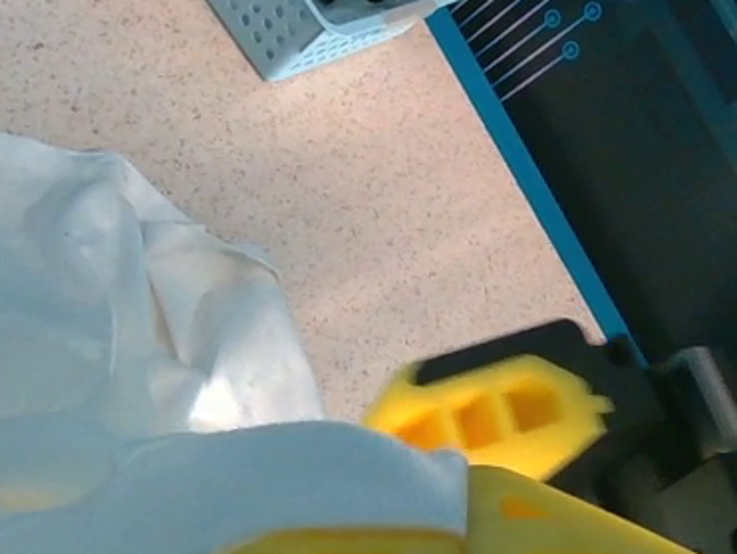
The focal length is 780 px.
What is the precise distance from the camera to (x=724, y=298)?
0.70 metres

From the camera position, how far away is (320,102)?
0.61m

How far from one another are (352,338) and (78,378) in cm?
20.6

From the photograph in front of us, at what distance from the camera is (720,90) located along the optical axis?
2.129 feet

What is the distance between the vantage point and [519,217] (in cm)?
71.5

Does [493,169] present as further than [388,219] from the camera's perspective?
Yes

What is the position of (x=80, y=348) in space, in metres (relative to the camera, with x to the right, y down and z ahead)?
(-0.129, 0.032, 0.368)

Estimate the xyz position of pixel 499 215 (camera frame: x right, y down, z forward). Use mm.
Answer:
(120, -57, 698)

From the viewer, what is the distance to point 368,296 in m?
0.56

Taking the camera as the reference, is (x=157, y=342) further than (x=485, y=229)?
No

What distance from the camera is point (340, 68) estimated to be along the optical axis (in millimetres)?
640

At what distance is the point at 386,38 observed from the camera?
683mm

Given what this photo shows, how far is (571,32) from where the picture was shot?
72.4 centimetres

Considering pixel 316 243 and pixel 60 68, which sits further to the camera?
pixel 316 243

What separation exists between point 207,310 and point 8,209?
0.12m

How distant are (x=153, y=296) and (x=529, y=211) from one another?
16.05 inches

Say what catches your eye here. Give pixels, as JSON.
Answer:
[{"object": "shirt", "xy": [58, 483]}]

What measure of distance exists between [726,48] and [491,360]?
59.7 cm
